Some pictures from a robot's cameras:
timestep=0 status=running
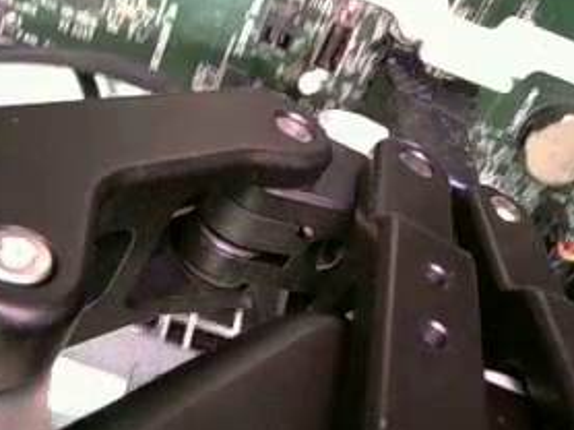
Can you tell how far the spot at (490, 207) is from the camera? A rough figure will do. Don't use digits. One hundred twenty-six millimetres
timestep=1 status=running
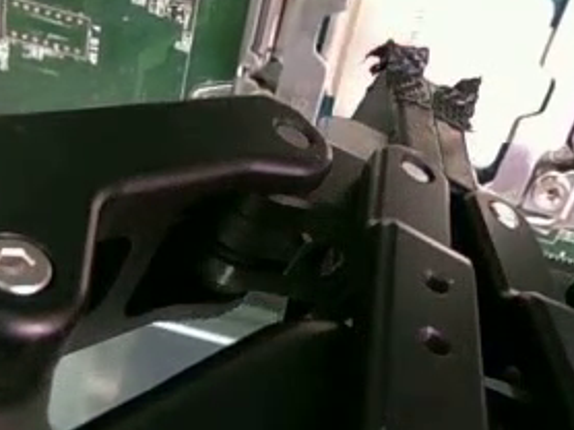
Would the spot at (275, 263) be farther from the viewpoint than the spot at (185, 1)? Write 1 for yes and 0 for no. 0
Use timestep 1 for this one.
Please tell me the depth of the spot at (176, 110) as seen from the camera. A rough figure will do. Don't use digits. One hundred seven millimetres
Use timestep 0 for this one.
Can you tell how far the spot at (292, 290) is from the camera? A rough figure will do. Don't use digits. One hundred sixteen millimetres
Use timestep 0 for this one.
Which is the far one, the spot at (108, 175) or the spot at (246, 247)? The spot at (246, 247)
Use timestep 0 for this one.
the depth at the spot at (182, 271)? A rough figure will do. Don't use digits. One hundred eleven millimetres
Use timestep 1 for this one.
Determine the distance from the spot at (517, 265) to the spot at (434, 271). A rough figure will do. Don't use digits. Twenty-three millimetres
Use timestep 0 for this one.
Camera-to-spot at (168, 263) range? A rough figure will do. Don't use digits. One hundred ten millimetres
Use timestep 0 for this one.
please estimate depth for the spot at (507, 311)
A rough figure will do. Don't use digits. One hundred three millimetres
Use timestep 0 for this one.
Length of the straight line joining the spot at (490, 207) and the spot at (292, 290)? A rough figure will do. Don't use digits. Thirty-four millimetres
